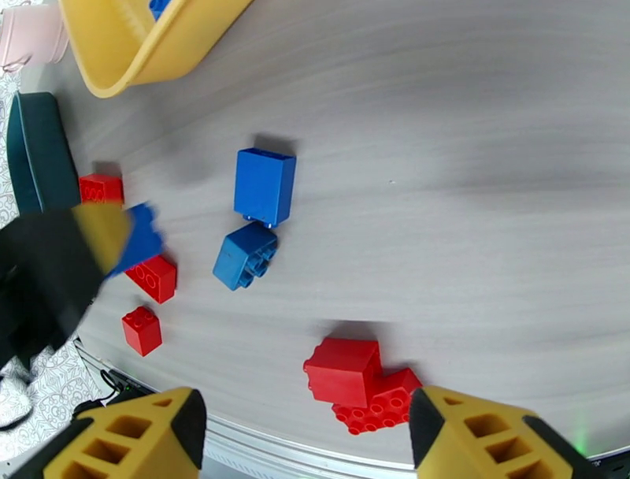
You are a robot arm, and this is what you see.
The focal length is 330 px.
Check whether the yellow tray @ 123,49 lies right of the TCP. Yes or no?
no
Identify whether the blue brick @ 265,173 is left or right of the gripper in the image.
left
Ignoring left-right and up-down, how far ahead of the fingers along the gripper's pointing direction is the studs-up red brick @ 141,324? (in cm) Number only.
17.1
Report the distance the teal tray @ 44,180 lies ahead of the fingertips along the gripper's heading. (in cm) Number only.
21.4
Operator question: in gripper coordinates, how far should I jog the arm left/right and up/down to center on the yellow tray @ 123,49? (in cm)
left by 14.3; up by 13.1
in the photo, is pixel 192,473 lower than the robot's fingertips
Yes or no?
yes
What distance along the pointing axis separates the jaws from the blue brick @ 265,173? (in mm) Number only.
118
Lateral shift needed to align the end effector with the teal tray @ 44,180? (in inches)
left by 11.9
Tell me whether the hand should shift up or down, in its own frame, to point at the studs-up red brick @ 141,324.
down
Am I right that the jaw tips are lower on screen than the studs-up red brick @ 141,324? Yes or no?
yes
